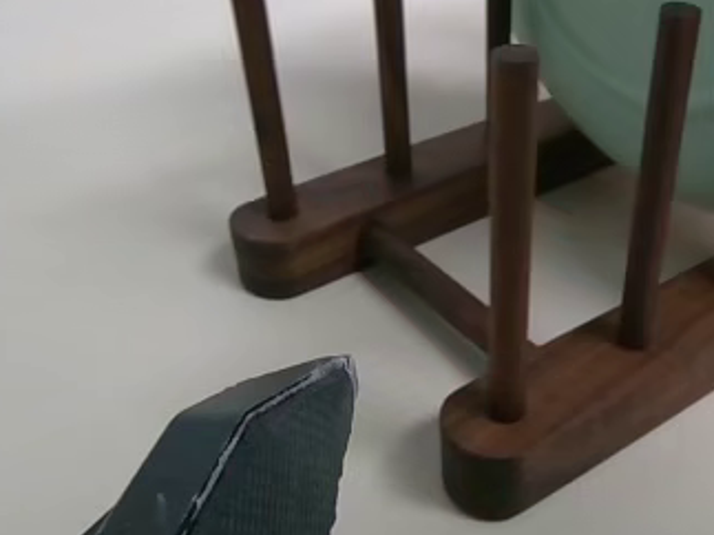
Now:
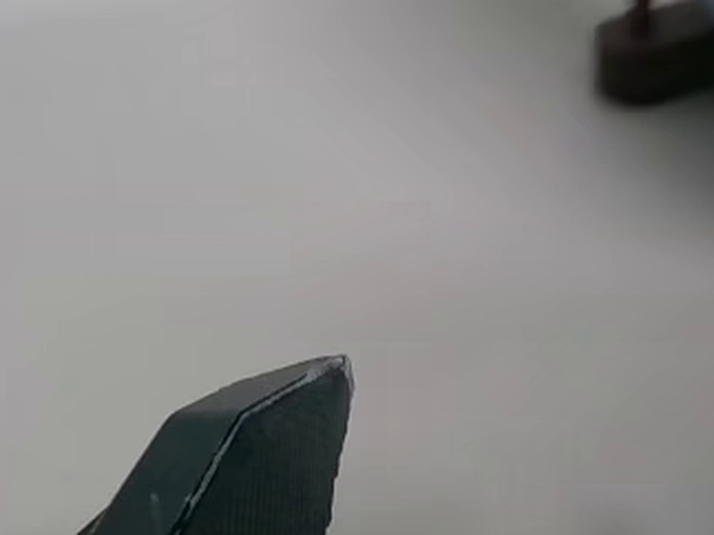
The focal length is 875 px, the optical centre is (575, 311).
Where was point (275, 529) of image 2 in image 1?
on the gripper
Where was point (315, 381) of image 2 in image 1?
on the gripper
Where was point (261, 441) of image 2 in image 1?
on the gripper
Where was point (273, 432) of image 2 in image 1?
on the gripper
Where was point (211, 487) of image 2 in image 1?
on the gripper
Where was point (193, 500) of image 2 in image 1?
on the gripper
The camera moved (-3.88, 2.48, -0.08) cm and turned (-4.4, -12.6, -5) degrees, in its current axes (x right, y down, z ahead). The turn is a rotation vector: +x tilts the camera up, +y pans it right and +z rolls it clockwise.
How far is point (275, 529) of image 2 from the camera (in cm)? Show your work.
Same point in image 1: it moves with the camera, so can't triangulate
Depth ≈ 7.8 cm
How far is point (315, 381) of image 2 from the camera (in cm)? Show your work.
Same point in image 1: it moves with the camera, so can't triangulate
Depth ≈ 9.2 cm
